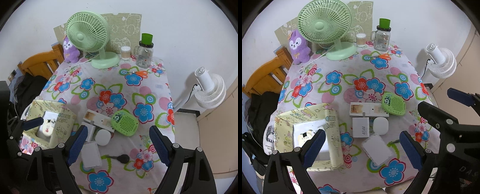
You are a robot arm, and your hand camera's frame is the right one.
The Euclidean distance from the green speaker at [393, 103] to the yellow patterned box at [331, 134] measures 20.7 centimeters.
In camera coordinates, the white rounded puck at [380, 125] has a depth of 26.2 centimeters.
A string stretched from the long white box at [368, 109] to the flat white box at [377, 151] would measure 12.6 centimeters.
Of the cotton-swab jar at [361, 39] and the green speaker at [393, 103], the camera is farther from the cotton-swab jar.
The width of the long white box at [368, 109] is 4.6 centimeters.
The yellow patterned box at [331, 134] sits 18.1 centimeters from the camera.
